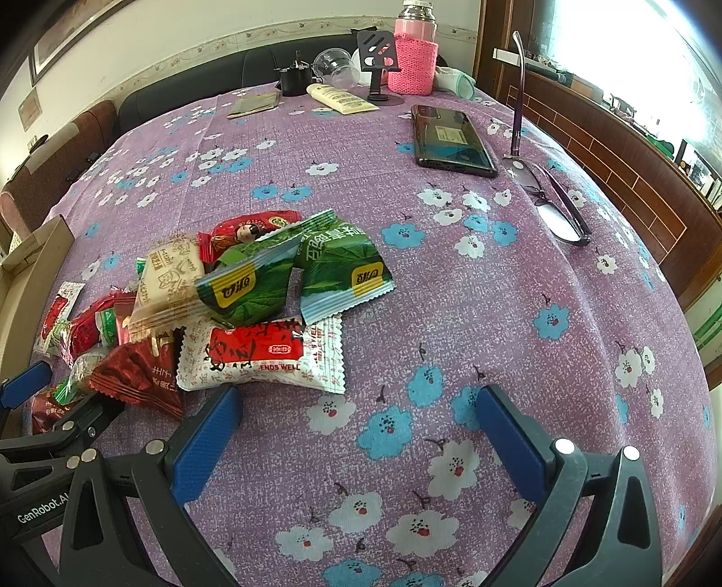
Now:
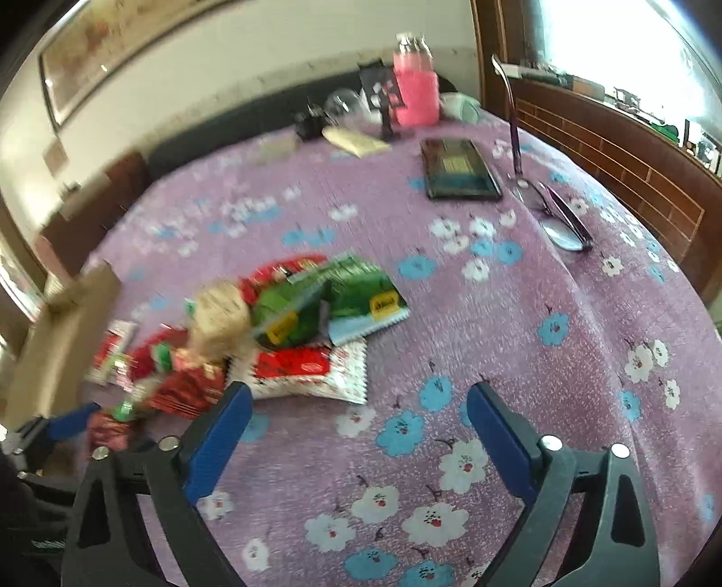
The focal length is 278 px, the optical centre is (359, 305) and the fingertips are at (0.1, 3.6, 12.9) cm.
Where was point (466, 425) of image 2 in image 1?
[458, 423]
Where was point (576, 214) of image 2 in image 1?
[575, 205]
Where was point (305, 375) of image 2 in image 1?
[273, 359]
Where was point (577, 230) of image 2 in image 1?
[576, 221]
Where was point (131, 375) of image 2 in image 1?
[73, 347]
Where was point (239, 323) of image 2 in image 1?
[192, 286]
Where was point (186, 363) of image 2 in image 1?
[131, 336]
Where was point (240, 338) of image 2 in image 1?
[192, 306]
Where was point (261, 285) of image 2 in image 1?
[221, 242]
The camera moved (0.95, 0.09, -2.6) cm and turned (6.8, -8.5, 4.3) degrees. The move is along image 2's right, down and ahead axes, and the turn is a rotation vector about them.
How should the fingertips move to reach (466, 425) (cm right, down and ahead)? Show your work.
Same point in image 1: (458, 423)
Lens distortion: large, but it has little effect on this depth
With the camera's turn undone = (458, 423) rotated by (-6.8, 8.5, -4.3) degrees = (527, 464)
Parallax in x = 527 - 466 = 61 px
Pixels from centre = 527 - 359 = 168 px
Depth = (focal length * move right - pixels from centre * move ahead) / parallax = (278 * 0.95 - 168 * (-2.6)) / 61 = (264.1 - (-436.8)) / 61 = 700.9 / 61 = 11.5 cm
Right of the camera ≈ 5.0 cm
Down from the camera ≈ 5.6 cm
From the fingertips = (right, down, depth) - fingertips = (5.0, 5.6, 11.5) - (0.1, 3.6, 12.9) = (4.9, 2.0, -1.4) cm
Is that point where the fingertips would close? maybe
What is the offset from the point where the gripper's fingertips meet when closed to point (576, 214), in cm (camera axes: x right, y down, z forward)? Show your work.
Same point in image 1: (575, 205)
Lens distortion: large, but it has little effect on this depth
With the camera's turn undone = (575, 205) rotated by (-6.8, 8.5, -4.3) degrees = (631, 211)
Parallax in x = 631 - 576 = 55 px
Pixels from centre = 631 - 359 = 272 px
Depth = (focal length * move right - pixels from centre * move ahead) / parallax = (278 * 0.95 - 272 * (-2.6)) / 55 = (264.1 - (-707.2)) / 55 = 971.3 / 55 = 17.7 cm
Right of the camera ≈ 18.9 cm
Down from the camera ≈ -7.9 cm
From the fingertips = (right, down, depth) - fingertips = (18.9, -7.9, 17.7) - (0.1, 3.6, 12.9) = (18.8, -11.5, 4.8) cm
Is that point where the fingertips would close? no
